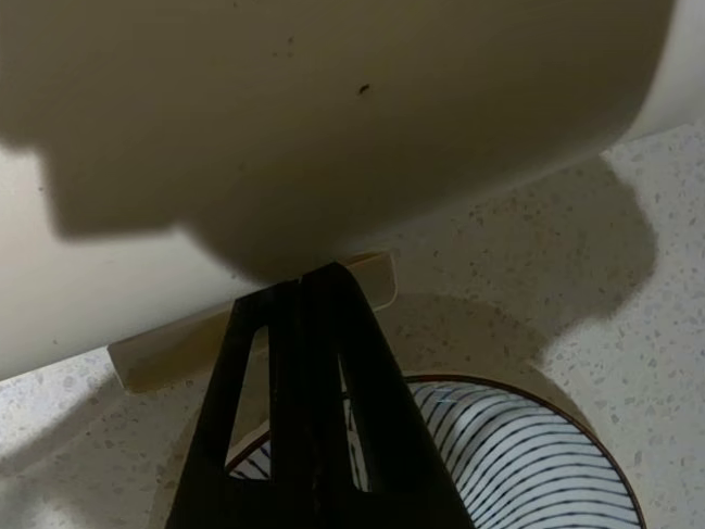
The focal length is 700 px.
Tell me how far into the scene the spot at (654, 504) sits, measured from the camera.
30.1 centimeters

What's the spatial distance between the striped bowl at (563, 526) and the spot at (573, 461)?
2.8 centimeters

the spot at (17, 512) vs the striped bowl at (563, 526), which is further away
the striped bowl at (563, 526)

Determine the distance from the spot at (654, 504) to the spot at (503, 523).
7.5 centimeters

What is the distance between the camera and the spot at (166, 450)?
21.4 centimeters

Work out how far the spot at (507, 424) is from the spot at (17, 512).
16.6 centimeters

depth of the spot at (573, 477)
26.0 centimeters

